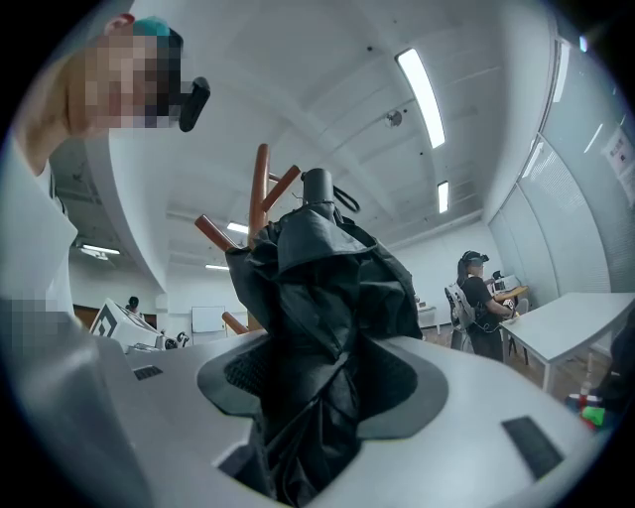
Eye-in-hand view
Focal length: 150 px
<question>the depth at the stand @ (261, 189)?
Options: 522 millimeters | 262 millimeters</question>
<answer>262 millimeters</answer>
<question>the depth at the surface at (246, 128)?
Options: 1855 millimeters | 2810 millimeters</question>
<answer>1855 millimeters</answer>
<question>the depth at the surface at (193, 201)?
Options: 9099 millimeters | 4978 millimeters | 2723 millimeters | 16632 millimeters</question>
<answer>2723 millimeters</answer>
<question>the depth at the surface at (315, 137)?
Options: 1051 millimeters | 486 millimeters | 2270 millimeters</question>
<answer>2270 millimeters</answer>
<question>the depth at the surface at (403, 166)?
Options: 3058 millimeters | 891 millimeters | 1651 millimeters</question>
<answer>3058 millimeters</answer>
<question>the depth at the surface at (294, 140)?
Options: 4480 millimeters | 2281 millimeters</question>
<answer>2281 millimeters</answer>
